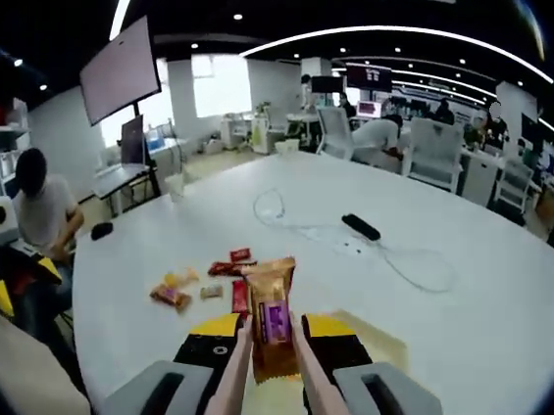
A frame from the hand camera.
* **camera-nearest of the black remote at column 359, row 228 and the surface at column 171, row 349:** the surface at column 171, row 349
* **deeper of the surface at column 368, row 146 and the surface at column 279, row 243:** the surface at column 368, row 146
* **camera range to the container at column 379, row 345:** 21.4 cm
